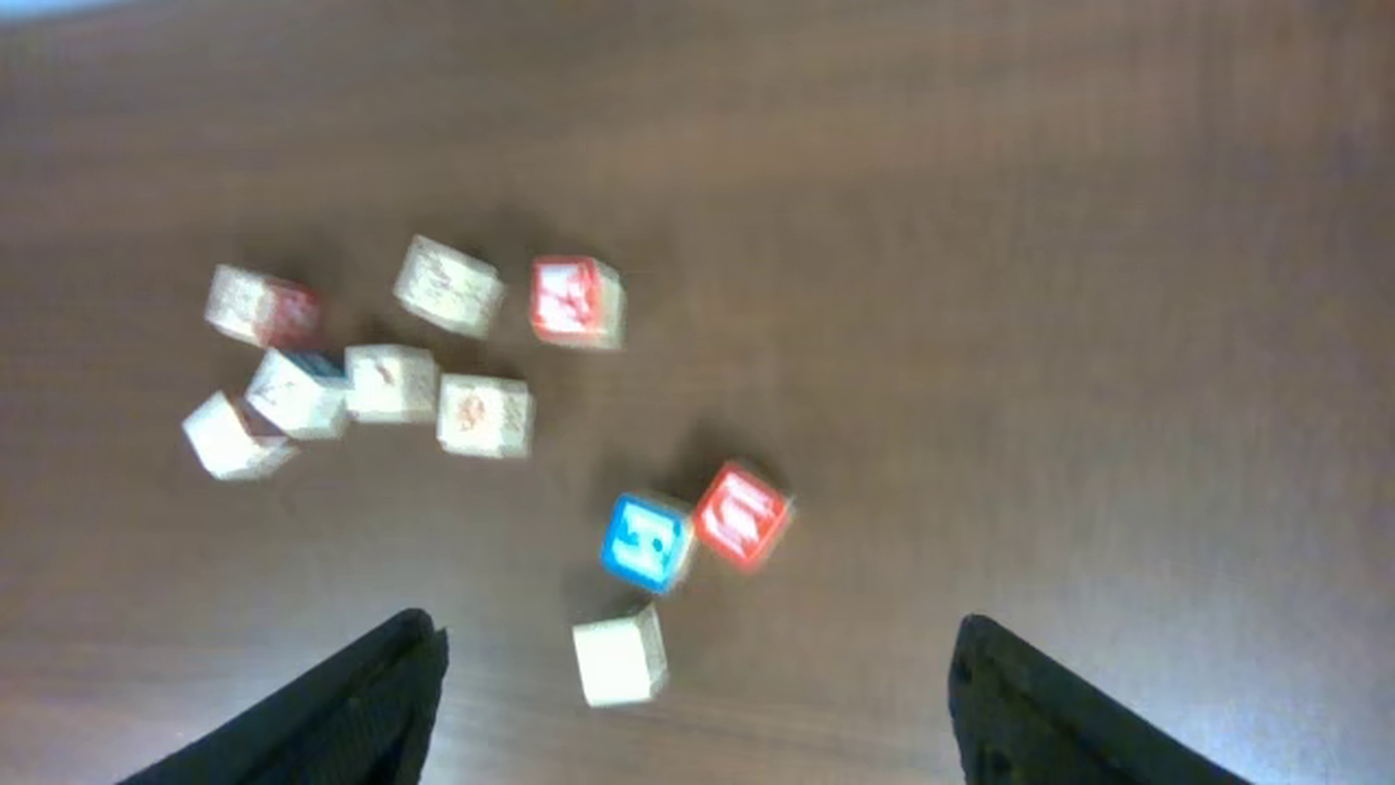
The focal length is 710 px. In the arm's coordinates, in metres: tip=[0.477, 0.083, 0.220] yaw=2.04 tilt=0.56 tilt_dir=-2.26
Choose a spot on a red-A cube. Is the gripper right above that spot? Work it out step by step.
Red-A cube: pixel (744, 513)
Spot straight below the gripper: (818, 511)
Error right in the picture ~ -0.027 m
Error up in the picture ~ 0.001 m
Picture right, in the arm's axes = (cos(yaw), sin(yaw)) = (cos(2.04), sin(2.04)) = (-0.452, 0.892)
Picture up, in the arm's axes = (-sin(yaw), cos(yaw)) = (-0.892, -0.452)
Move = error right * picture right + error up * picture up = -0.027 * (-0.452, 0.892) + 0.001 * (-0.892, -0.452) = (0.011, -0.025) m
Goal = tip + move = (0.477, 0.083) + (0.011, -0.025) = (0.488, 0.058) m
Distance to move = sqrt(0.011**2 + (-0.025)**2) = 0.027 m
Lined up (within 0.02 m)? 0.027 >= 0.02, so no
